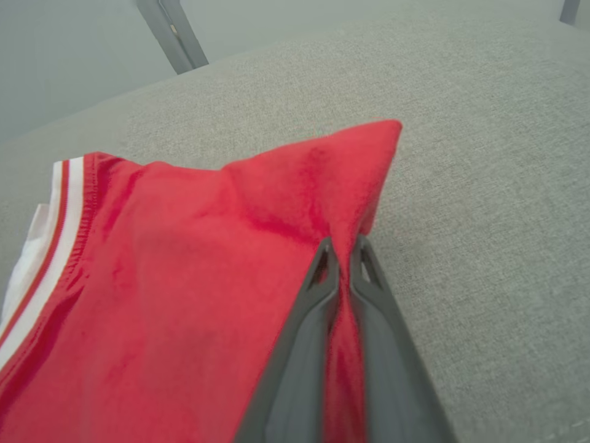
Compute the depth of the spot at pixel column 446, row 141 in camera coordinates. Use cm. Approximately 18.8 centimetres.
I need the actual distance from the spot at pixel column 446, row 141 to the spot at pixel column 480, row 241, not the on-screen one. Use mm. Approximately 77 millimetres.
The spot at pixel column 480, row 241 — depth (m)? Approximately 0.143 metres.
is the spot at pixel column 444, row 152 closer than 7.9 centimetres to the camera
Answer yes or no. No.
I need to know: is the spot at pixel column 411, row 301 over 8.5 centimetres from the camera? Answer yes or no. Yes.
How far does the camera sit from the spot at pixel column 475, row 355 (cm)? Approximately 11.8 centimetres.
